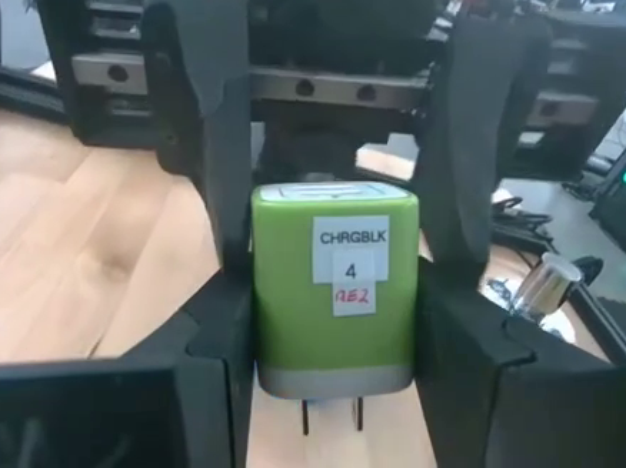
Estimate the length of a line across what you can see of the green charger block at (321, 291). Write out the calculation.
Physical size ~ 3.0 cm
Edge pixels: (256, 291), (415, 291)
Size in pixels = 415 - 256 = 159 px
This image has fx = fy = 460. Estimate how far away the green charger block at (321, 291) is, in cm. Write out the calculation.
Distance = focal length * physical size / size in pixels = 460 * 3.0 / 159 = 8.7 cm
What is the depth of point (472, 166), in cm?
10.7
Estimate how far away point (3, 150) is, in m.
0.458
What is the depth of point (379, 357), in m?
0.088
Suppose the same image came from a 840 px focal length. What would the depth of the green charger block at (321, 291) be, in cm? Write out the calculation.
Distance = focal length * physical size / size in pixels = 840 * 3.0 / 159 = 15.8 cm
